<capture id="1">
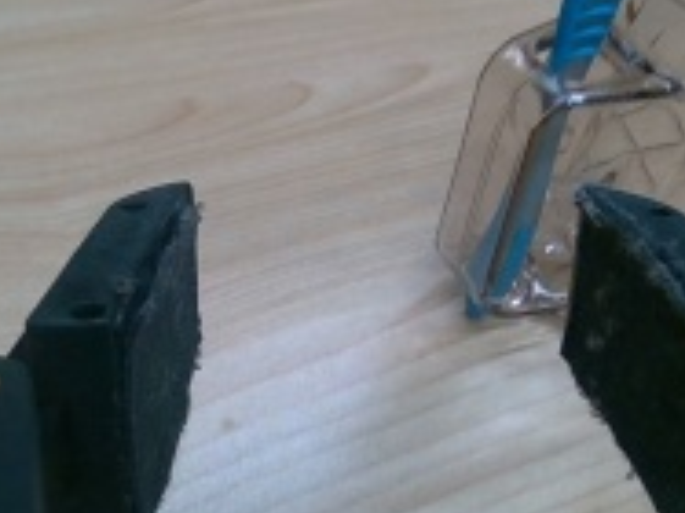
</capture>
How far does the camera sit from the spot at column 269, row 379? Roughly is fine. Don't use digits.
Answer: two hundred one millimetres
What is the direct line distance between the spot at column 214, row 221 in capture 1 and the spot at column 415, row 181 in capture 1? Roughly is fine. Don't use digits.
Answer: sixty-eight millimetres
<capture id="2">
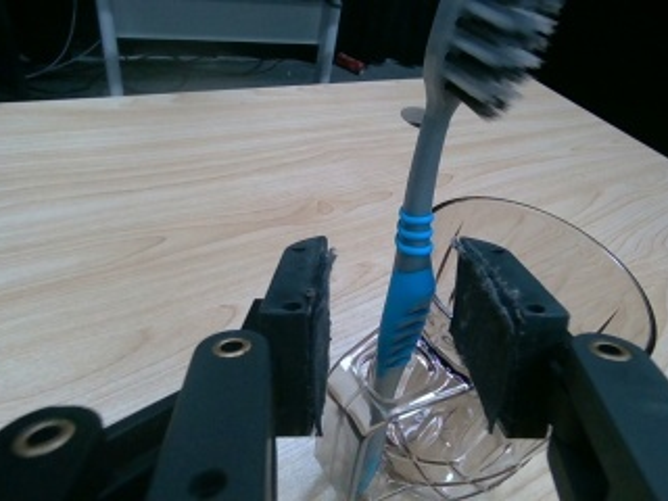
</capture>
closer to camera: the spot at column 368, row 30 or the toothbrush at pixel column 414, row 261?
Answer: the toothbrush at pixel column 414, row 261
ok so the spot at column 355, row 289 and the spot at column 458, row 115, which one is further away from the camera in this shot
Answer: the spot at column 458, row 115
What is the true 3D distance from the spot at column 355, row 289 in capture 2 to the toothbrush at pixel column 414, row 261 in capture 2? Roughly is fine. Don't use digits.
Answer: one hundred seventy-seven millimetres
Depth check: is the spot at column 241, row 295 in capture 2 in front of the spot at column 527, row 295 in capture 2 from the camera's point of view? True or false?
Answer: false
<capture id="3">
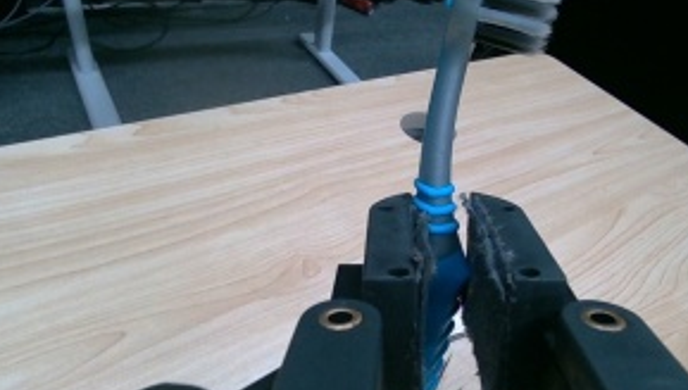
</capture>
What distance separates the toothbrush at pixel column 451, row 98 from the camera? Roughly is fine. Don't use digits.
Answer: eighty-nine millimetres
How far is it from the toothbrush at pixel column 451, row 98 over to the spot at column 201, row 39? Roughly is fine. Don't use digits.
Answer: one thousand nine hundred millimetres
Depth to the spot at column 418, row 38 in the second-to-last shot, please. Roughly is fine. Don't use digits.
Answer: two thousand three hundred seventy-two millimetres
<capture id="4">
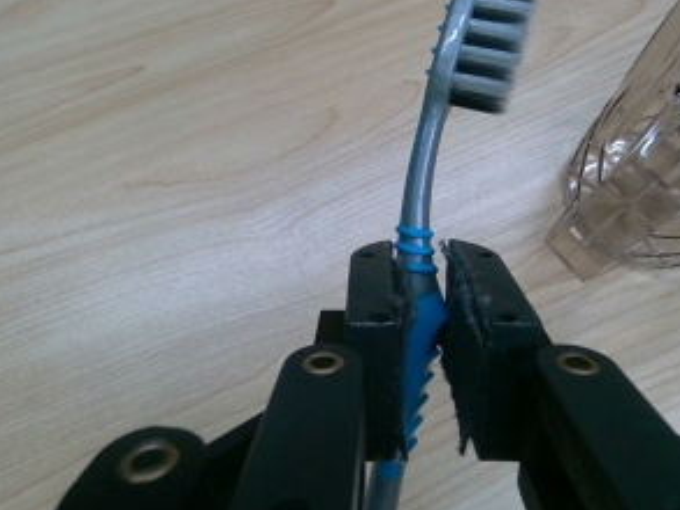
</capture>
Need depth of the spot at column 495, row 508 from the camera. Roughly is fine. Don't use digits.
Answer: one hundred seventy-seven millimetres
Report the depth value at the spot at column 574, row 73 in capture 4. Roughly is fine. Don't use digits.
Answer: two hundred thirty-nine millimetres
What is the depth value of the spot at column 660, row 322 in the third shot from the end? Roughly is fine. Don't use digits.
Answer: two hundred eighty-four millimetres
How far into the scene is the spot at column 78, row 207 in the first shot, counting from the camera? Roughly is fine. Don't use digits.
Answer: two hundred twenty-five millimetres
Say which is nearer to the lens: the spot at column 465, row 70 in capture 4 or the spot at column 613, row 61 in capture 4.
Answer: the spot at column 465, row 70 in capture 4
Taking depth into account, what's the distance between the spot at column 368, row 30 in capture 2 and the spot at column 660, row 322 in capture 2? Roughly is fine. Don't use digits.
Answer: two thousand two hundred forty-six millimetres
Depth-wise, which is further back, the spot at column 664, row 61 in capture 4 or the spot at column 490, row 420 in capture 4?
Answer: the spot at column 664, row 61 in capture 4
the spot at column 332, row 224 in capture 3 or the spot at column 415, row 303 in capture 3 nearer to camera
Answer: the spot at column 415, row 303 in capture 3
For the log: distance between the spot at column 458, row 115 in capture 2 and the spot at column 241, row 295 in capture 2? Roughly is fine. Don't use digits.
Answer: three hundred twenty-eight millimetres
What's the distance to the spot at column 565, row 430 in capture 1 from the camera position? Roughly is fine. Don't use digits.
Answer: two hundred eight millimetres
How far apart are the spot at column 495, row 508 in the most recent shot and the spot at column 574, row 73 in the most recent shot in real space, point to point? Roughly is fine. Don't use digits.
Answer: two hundred millimetres
